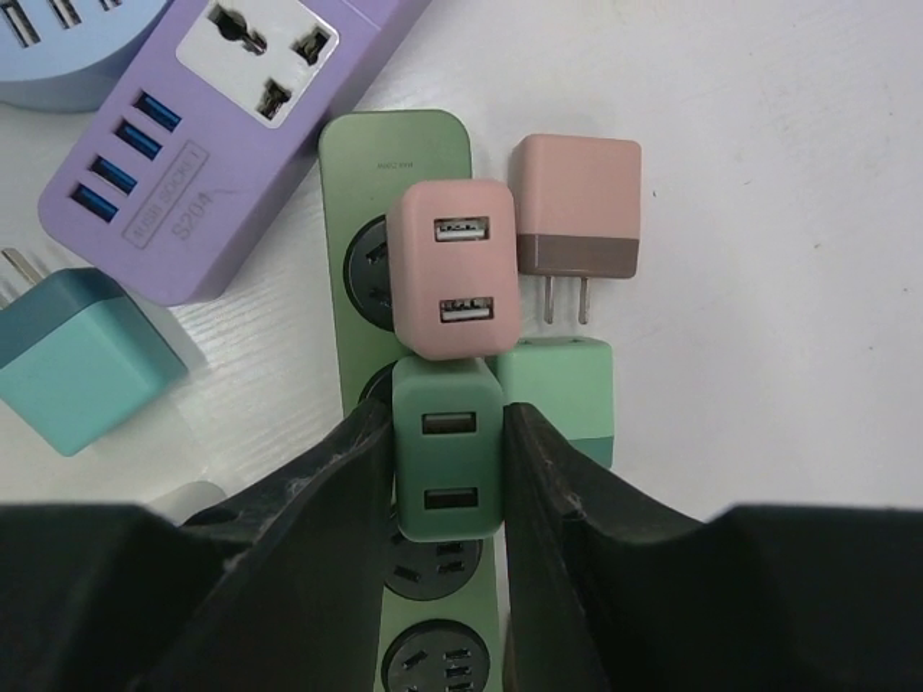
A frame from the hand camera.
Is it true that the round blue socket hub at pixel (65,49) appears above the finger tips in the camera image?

Yes.

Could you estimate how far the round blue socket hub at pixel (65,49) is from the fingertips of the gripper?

About 14.4 cm straight-line.

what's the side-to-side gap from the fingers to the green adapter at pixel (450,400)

About 0.1 cm to the right, I think.

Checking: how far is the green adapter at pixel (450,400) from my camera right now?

The green adapter at pixel (450,400) sits about 12.5 cm away.

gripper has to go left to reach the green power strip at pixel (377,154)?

yes

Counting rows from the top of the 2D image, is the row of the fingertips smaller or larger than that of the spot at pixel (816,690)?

The row number is smaller for the fingertips.

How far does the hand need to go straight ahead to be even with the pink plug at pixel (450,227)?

Around 1.9 cm forward.

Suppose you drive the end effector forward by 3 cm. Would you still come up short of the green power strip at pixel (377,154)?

yes

